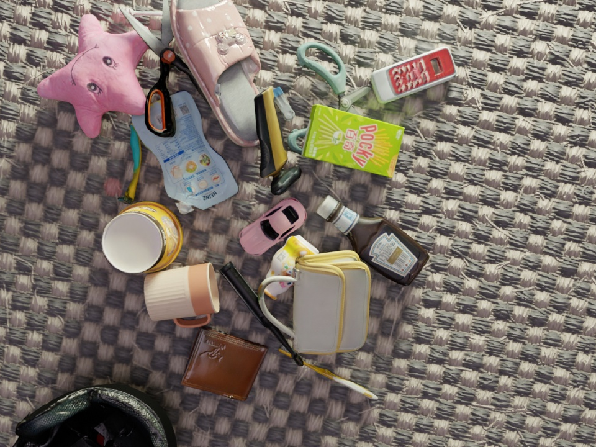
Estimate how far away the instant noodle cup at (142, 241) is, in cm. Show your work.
Opposite edges: (102, 237), (182, 237)
Real span across the line of sight ≈ 12.8 cm
Apparent span = 182 − 102 = 80 px
Focal length ≈ 570 px
Distance from the camera = focal length × real span ÷ apparent span = 570 × 12.8 ÷ 80 = 91.2 cm
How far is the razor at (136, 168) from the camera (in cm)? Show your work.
Opposite edges: (133, 126), (122, 202)
Real span across the line of sight ≈ 12.6 cm
Apparent span = √((133 − 122)² + (202 − 126)²) = 77 px
Distance from the camera = focal length × real span ÷ apparent span = 570 × 12.6 ÷ 77 = 93.3 cm
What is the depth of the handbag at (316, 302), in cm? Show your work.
Opposite edges: (258, 302), (369, 302)
Real span across the line of sight ≈ 17.6 cm
Apparent span = 369 − 258 = 111 px
Distance from the camera = focal length × real span ÷ apparent span = 570 × 17.6 ÷ 111 = 90.4 cm
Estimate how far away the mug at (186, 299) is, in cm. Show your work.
Opposite edges: (143, 294), (219, 294)
Real span across the line of sight ≈ 12.3 cm
Apparent span = 219 − 143 = 76 px
Distance from the camera = focal length × real span ÷ apparent span = 570 × 12.3 ÷ 76 = 92.2 cm
